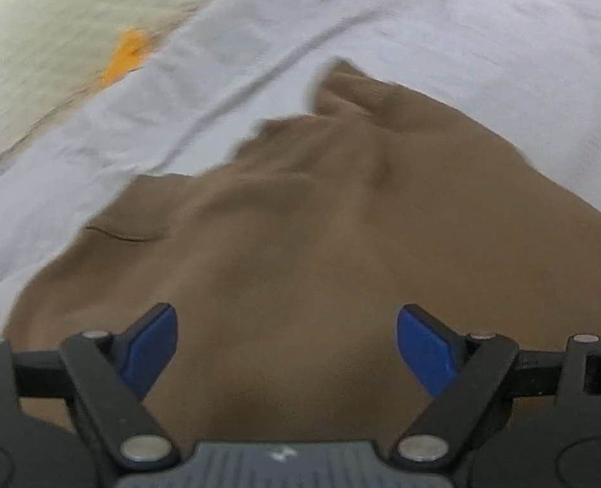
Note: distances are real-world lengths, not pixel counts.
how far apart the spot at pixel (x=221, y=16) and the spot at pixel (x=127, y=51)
354 millimetres

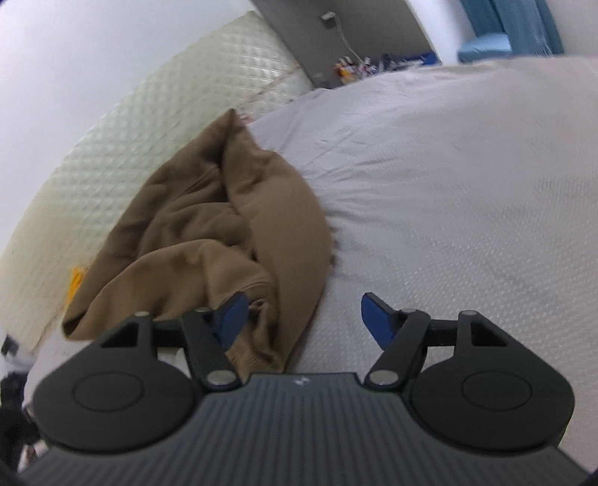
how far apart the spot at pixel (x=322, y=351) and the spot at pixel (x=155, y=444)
227 millimetres

